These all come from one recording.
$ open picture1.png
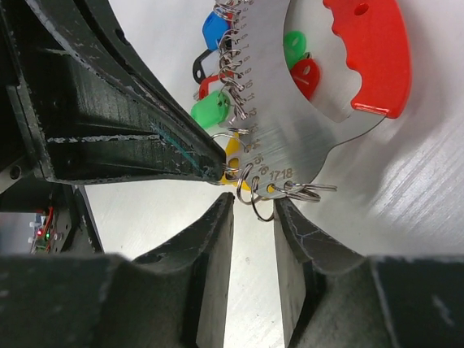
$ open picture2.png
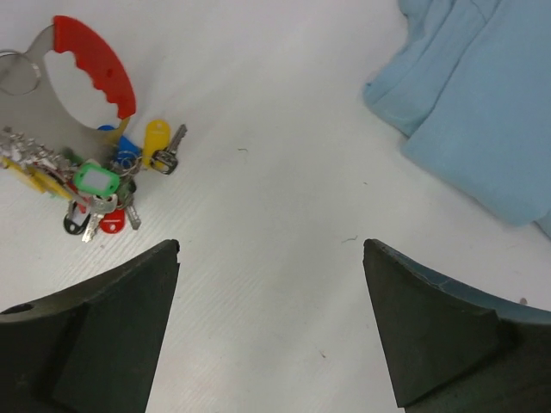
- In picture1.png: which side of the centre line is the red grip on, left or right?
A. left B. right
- B
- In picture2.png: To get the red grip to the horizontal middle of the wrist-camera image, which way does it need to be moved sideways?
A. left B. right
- B
